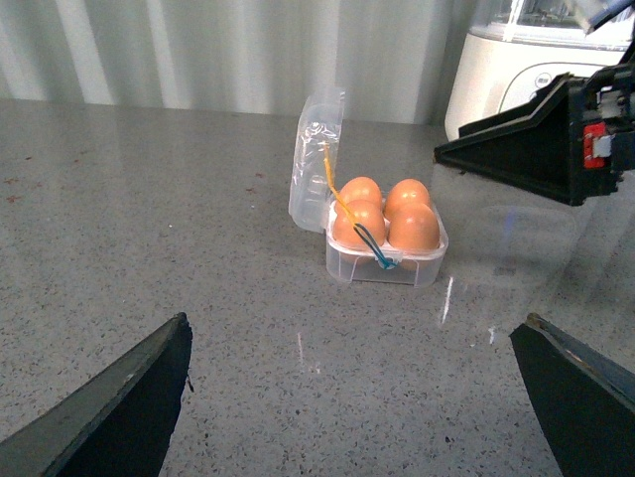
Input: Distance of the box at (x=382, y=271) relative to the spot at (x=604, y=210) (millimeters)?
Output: approximately 337 mm
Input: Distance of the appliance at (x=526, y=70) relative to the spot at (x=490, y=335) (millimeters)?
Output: approximately 329 mm
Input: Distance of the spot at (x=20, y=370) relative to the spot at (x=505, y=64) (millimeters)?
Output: approximately 544 mm
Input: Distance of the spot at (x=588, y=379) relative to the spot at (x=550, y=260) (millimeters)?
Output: approximately 340 mm
